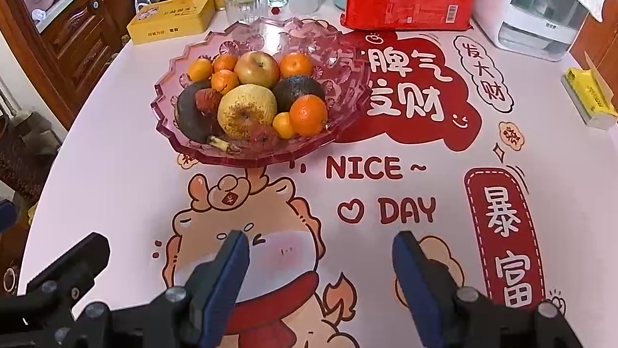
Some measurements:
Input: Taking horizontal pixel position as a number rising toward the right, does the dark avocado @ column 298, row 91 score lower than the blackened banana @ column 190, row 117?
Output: no
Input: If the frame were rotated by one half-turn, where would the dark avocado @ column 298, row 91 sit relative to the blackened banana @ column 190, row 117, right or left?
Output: left
